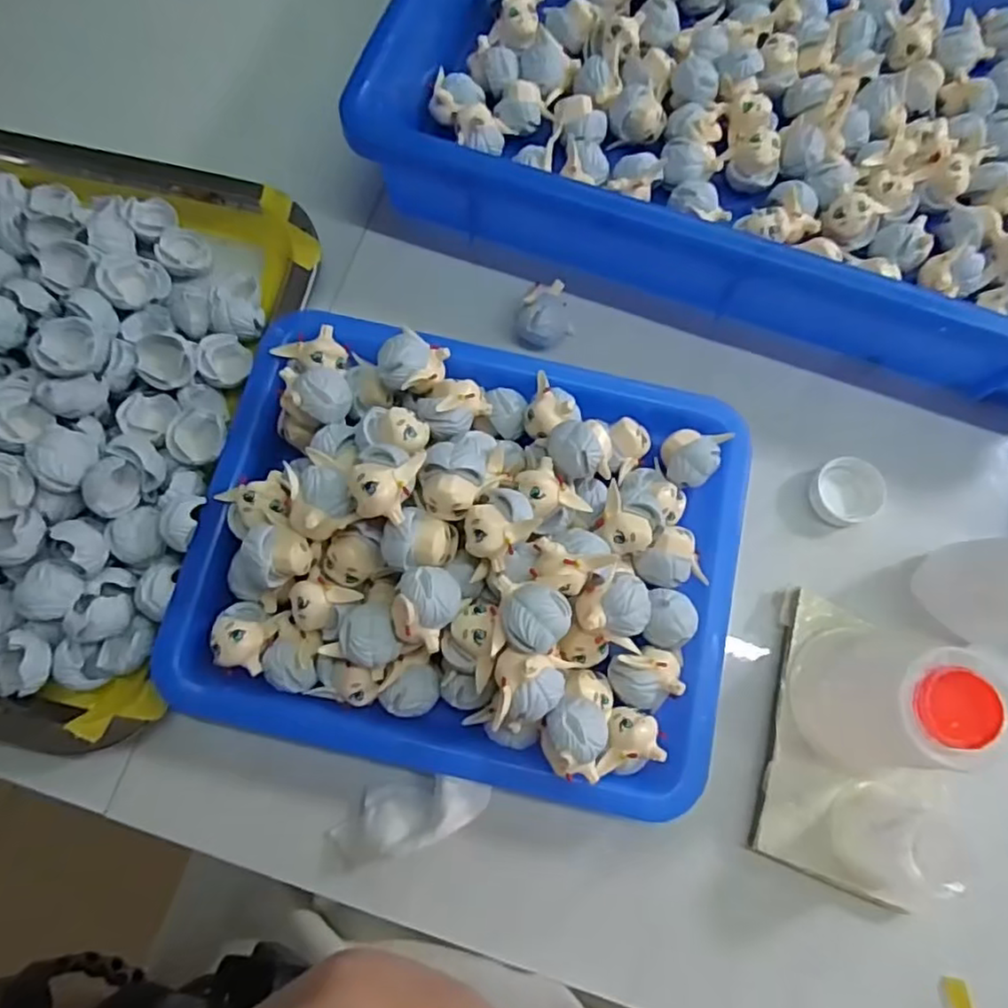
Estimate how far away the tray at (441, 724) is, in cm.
25.9
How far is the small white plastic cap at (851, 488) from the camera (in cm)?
29.7
